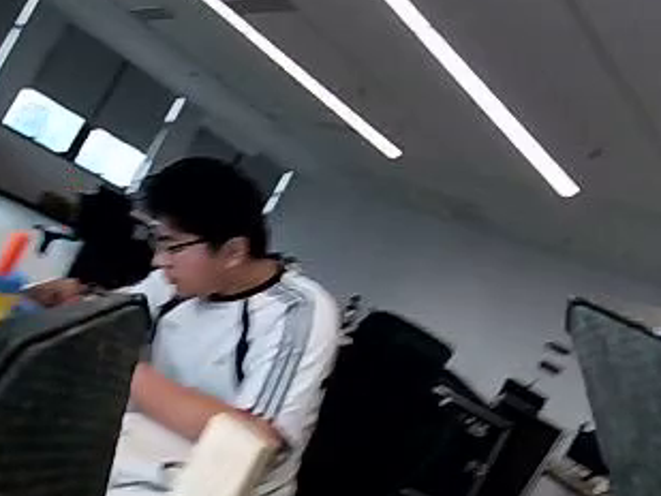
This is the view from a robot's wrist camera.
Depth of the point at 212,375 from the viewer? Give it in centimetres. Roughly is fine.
Roughly 120 cm.
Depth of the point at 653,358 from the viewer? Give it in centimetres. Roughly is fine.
Roughly 7 cm.
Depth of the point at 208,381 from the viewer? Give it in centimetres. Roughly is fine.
Roughly 120 cm.
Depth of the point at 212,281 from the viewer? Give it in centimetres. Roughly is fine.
Roughly 121 cm.
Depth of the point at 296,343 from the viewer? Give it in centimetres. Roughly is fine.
Roughly 116 cm.
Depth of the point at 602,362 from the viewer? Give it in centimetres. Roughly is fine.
Roughly 9 cm.
